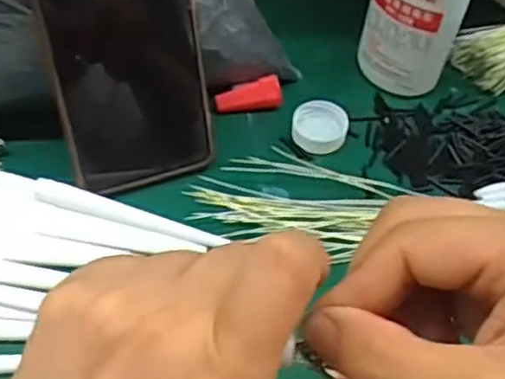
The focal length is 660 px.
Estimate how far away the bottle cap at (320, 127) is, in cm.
39.9
